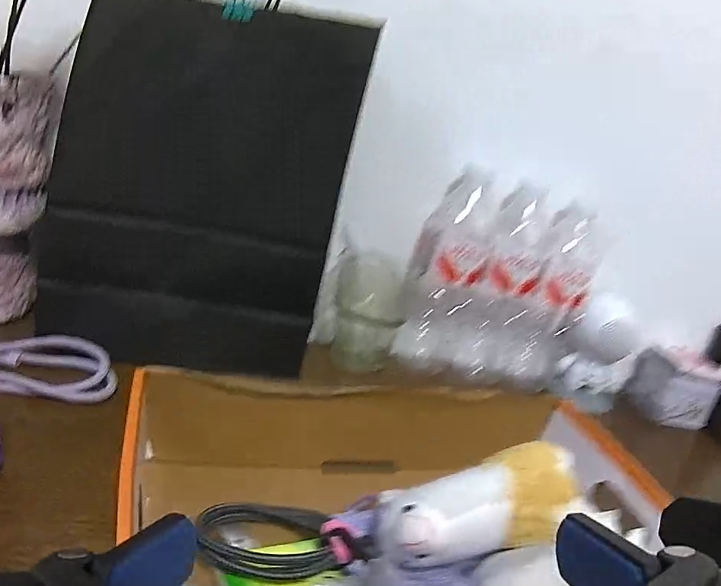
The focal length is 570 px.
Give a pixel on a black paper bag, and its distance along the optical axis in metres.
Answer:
(198, 189), 0.459 metres

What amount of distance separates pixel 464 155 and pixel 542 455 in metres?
0.38

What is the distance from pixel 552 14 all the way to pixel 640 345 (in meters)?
0.44

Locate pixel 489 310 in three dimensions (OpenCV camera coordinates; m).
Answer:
(0.138, 0.017, 0.597)

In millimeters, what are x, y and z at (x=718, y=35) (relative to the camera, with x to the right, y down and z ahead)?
(439, -345, 561)

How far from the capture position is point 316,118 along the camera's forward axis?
455 millimetres

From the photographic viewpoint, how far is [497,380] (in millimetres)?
639

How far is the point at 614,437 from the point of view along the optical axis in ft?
1.89

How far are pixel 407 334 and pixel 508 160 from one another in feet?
0.73

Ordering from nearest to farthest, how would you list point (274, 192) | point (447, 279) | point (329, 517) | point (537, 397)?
1. point (329, 517)
2. point (537, 397)
3. point (274, 192)
4. point (447, 279)

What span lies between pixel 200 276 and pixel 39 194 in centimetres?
18.8

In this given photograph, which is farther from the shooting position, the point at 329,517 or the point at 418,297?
the point at 418,297

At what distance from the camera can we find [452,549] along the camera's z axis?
11.21 inches

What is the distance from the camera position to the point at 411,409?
0.40 m

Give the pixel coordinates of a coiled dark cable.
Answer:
(259, 539)

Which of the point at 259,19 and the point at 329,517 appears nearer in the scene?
the point at 329,517

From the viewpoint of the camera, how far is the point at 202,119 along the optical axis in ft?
1.46

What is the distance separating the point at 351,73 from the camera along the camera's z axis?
44.6cm

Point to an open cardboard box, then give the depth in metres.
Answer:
(304,418), 0.381 metres

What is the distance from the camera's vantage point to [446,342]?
0.62 meters
